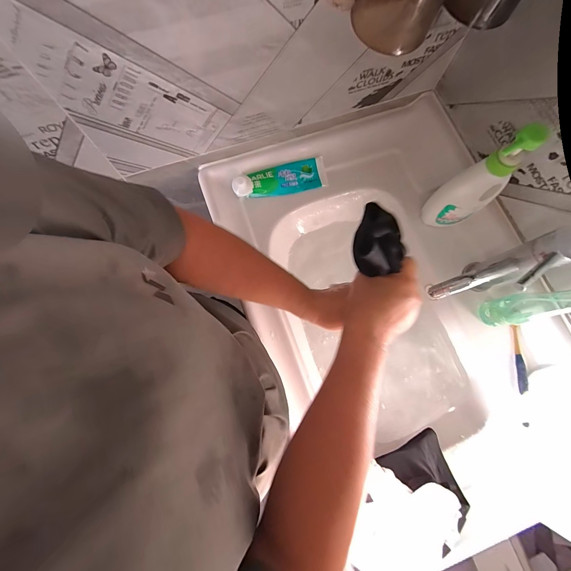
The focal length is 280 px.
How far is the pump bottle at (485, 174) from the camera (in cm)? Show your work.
Edges: (424, 223), (550, 133)
Actual size ≈ 23.4 cm
Size in pixels = √((550 − 424)² + (223 − 133)²) = 155 px
Depth = focal length × actual size ÷ size in pixels = 280 × 23.4 ÷ 155 = 42.3 cm
